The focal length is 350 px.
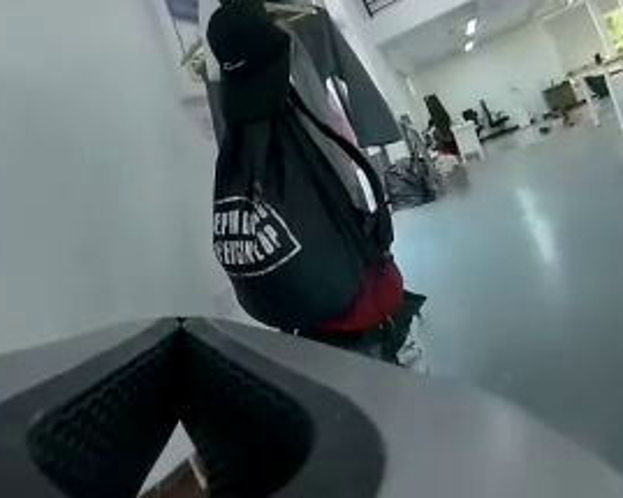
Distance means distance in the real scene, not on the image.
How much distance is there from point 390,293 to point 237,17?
57.2cm

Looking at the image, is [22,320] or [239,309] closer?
[22,320]

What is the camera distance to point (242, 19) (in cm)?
51.4

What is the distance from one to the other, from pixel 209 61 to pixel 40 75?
0.51m

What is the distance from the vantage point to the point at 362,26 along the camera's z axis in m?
4.96

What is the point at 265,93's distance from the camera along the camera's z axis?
0.58 meters

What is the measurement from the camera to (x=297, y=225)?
1.858 feet

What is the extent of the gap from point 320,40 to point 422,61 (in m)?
6.21

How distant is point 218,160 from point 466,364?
4.409ft

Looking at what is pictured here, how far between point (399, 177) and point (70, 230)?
157.37 inches

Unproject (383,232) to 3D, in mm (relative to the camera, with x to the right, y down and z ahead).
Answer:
(127, -27, 652)

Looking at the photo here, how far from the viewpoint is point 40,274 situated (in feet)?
2.30

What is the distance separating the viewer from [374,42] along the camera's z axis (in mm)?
5234

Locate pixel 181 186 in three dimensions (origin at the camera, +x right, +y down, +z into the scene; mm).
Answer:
(-448, -211, 1164)

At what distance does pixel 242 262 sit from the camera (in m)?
0.56

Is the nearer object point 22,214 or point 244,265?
point 244,265

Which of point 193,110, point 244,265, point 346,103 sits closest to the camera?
point 244,265

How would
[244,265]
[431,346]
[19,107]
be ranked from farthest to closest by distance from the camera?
[431,346], [19,107], [244,265]

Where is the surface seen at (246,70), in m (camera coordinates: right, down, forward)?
(-0.102, -0.314, 0.564)

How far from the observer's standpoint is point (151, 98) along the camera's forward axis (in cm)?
108.0

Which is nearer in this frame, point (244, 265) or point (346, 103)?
point (244, 265)

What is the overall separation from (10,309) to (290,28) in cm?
102.9

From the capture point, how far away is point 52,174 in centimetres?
73.8
